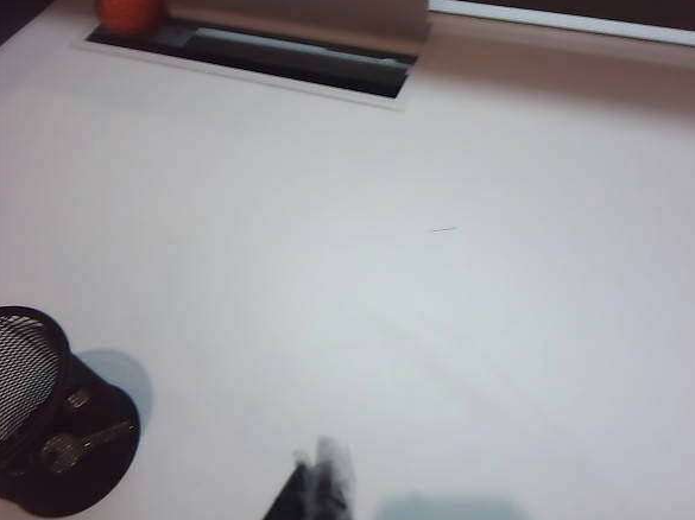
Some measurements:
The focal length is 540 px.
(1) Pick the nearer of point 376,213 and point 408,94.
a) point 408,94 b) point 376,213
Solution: b
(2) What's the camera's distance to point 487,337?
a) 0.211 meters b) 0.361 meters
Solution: b
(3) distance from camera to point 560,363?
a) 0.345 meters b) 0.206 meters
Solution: a
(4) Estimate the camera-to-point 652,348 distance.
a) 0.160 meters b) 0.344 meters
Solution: b
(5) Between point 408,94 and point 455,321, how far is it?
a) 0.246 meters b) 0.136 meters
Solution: a
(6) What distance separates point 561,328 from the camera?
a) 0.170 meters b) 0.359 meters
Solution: b
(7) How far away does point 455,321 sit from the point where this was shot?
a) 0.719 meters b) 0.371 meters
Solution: b
